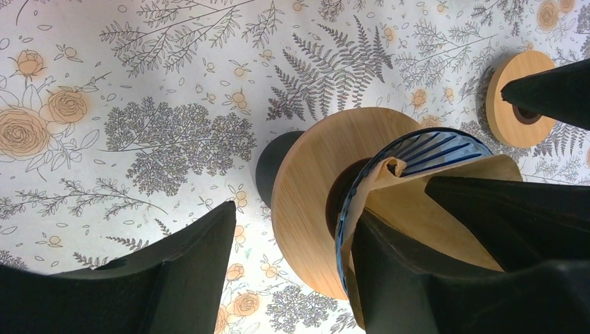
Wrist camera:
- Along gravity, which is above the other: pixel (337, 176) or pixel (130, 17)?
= pixel (337, 176)
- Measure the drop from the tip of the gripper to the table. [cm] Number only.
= 15.8
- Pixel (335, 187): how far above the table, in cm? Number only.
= 14.4
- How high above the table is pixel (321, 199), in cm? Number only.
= 14.4
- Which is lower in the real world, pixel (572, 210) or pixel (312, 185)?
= pixel (312, 185)
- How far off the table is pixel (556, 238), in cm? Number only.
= 22.7
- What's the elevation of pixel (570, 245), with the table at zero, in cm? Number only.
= 23.0
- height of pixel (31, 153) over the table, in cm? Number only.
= 0.0
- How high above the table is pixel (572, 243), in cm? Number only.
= 23.1
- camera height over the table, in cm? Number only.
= 29.7
